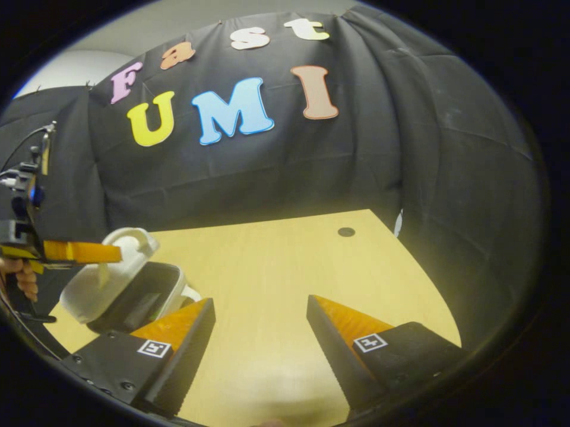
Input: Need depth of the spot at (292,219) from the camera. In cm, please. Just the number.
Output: 68.6
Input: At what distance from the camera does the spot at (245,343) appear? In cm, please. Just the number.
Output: 26.1
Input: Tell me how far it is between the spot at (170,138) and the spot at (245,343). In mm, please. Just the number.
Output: 936
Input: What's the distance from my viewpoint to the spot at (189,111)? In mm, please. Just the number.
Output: 664
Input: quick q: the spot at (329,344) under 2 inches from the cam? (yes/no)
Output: no
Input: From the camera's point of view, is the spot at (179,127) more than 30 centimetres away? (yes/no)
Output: yes
